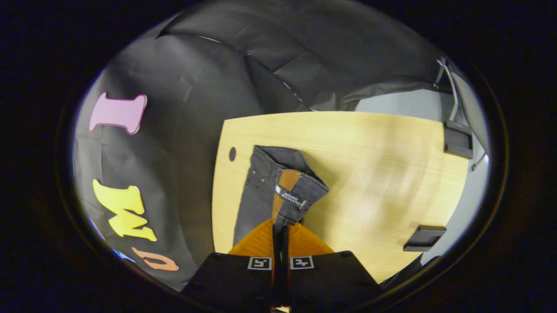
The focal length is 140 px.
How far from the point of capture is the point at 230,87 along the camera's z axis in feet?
1.715

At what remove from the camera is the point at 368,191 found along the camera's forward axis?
194mm

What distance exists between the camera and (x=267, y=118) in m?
0.378

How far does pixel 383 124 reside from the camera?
0.602ft

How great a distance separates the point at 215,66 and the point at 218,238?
956 millimetres

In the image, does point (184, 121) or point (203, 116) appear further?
point (203, 116)

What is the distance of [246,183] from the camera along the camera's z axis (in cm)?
40.3

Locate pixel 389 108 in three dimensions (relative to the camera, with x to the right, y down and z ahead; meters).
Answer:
(0.738, -0.398, 0.645)

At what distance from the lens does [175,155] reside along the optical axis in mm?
448

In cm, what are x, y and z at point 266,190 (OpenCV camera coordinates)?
(-3.0, 8.5, 33.3)

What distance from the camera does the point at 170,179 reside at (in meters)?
0.441

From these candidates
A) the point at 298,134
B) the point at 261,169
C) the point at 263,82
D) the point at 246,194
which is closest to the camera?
the point at 298,134

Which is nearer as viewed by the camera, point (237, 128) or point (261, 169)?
point (261, 169)

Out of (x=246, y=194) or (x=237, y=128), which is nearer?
(x=246, y=194)

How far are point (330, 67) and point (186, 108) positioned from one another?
790 millimetres

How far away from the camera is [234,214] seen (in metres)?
0.465

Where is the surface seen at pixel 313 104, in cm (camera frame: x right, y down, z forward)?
(26.3, -48.2, 94.7)

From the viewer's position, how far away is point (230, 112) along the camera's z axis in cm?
58.3

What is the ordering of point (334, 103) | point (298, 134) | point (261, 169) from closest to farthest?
point (298, 134)
point (261, 169)
point (334, 103)

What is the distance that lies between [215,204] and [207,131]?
384 mm

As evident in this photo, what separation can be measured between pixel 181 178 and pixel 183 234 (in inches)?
13.73

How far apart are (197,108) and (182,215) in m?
0.561

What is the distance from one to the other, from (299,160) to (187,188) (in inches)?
20.58
